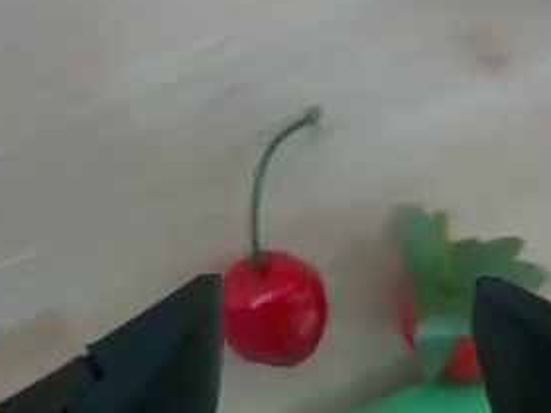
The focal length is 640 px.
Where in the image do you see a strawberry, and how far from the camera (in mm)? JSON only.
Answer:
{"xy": [449, 309], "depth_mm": 147}

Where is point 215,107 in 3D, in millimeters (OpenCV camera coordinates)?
(-14, -23, 145)

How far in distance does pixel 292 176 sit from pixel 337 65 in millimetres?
29

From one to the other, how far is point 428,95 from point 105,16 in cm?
8.0

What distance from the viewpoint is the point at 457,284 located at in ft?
0.488

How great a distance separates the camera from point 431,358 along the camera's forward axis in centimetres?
15.2

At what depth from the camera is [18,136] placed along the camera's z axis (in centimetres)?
13.3

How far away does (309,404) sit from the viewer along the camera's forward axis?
0.549ft

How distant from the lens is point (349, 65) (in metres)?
0.153

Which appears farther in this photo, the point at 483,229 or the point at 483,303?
the point at 483,229

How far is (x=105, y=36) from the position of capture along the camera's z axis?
0.442 feet

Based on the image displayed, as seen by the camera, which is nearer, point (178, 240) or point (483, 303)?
point (483, 303)

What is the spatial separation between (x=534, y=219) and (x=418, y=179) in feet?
0.133

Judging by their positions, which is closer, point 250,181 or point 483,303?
point 483,303

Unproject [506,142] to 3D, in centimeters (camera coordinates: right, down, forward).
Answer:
(6.3, -1.7, 17.2)

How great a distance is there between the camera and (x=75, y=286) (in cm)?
14.3

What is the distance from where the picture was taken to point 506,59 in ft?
0.548

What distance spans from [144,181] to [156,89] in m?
0.021

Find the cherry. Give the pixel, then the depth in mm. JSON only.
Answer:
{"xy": [272, 305], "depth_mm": 137}
